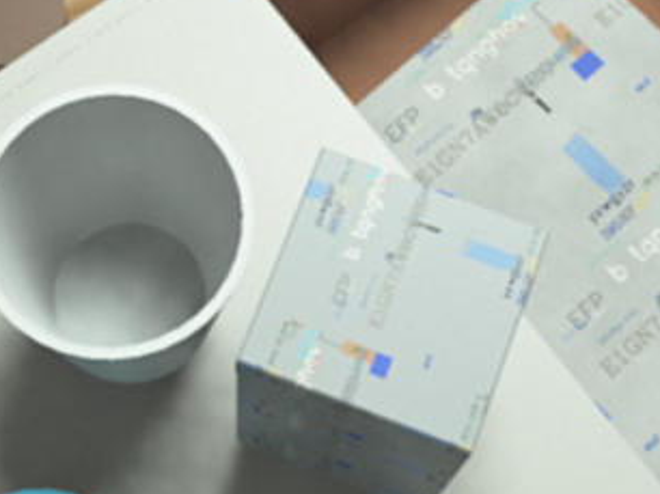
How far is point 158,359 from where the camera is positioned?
0.520m

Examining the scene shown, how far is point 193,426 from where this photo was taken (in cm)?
58.4

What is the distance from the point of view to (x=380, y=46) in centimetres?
75.8

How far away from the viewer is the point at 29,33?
0.878m
